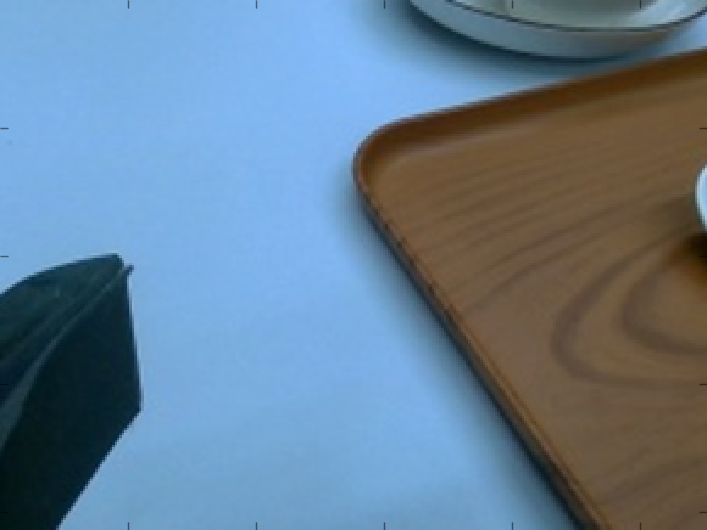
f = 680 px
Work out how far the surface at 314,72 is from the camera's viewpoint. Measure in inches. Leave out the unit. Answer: 12
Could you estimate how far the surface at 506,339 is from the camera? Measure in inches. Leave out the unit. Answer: 8
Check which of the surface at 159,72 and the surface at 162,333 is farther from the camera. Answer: surface at 159,72
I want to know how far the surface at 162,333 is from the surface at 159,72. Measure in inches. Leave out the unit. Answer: 6
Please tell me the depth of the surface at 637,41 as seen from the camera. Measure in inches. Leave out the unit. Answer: 12
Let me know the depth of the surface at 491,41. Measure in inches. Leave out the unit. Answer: 12
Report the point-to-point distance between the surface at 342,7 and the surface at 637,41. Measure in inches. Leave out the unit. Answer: 6
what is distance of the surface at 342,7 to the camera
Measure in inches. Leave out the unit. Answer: 14
